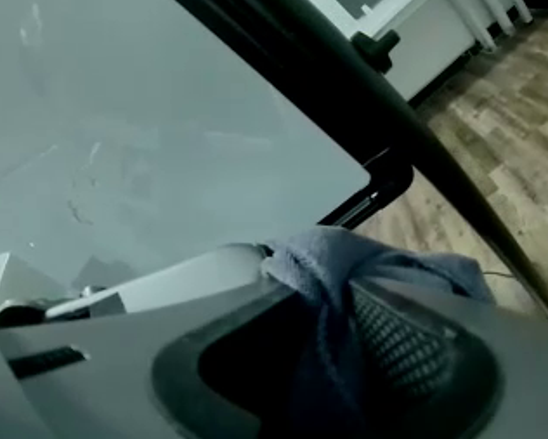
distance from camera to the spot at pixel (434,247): 81.2cm
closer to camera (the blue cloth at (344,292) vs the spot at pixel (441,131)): the blue cloth at (344,292)
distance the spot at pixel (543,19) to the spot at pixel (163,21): 167.8cm
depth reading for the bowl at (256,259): can't see any bowl
